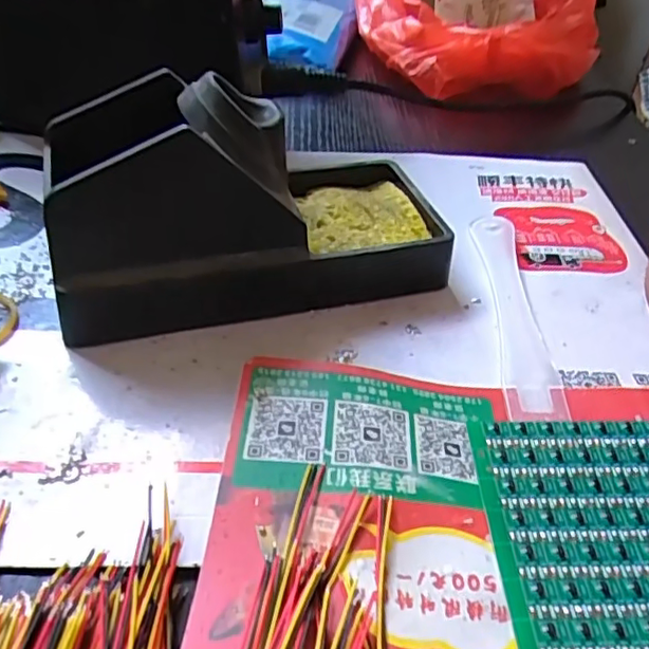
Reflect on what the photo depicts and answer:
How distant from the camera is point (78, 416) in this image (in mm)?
201

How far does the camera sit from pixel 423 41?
1.317 ft

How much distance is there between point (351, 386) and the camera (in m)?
0.206

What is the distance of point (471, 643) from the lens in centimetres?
15.2

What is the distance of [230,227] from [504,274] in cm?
12.1

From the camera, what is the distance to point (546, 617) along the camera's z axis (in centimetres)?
15.6

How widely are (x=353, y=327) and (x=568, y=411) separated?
0.271 ft

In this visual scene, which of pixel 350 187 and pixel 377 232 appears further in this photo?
pixel 350 187

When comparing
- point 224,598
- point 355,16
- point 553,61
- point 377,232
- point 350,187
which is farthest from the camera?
point 355,16

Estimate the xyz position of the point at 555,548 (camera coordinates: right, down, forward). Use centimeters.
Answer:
(6.2, 6.0, 16.9)

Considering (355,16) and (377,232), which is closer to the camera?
(377,232)

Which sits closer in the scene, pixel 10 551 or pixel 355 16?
pixel 10 551

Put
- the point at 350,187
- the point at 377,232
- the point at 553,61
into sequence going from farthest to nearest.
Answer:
the point at 553,61
the point at 350,187
the point at 377,232

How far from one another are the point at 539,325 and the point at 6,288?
20.9cm

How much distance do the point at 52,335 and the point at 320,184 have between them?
13.2 cm

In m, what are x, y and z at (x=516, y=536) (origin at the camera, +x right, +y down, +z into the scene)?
(0.053, 0.058, 0.171)

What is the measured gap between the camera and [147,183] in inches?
8.01

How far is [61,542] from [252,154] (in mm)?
133

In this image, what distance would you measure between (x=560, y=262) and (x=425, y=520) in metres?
0.154

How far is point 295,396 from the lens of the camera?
0.663 ft

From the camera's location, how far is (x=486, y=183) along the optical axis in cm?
32.5

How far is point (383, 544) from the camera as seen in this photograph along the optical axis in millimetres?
167

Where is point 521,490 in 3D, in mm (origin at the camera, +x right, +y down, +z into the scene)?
(57, 48, 181)
